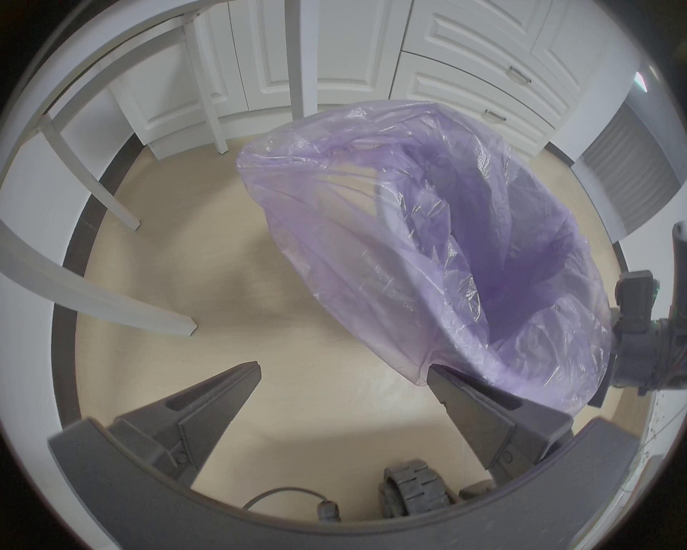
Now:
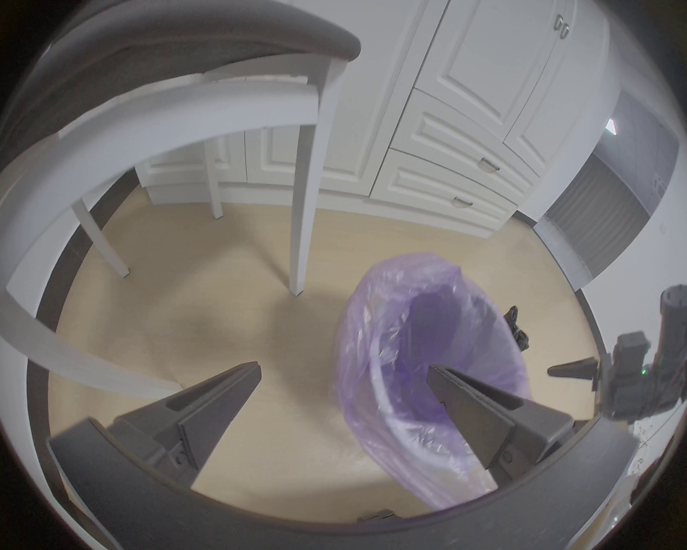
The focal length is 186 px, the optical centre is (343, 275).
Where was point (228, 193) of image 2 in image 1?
[231, 127]
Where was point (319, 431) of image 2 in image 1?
[344, 359]
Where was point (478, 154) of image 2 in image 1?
[505, 62]
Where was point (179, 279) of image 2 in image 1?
[188, 216]
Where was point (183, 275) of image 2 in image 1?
[191, 212]
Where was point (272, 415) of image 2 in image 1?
[290, 342]
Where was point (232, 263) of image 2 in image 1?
[241, 190]
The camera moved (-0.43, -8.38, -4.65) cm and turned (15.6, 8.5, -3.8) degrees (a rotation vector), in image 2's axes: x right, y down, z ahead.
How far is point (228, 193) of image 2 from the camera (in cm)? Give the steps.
Same point in image 1: (231, 127)
Lens distortion: too large to triangulate
Depth by eye: about 51.7 cm
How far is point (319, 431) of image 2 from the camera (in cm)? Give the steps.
Same point in image 1: (344, 359)
Lens distortion: too large to triangulate
Depth by eye: about 27.7 cm
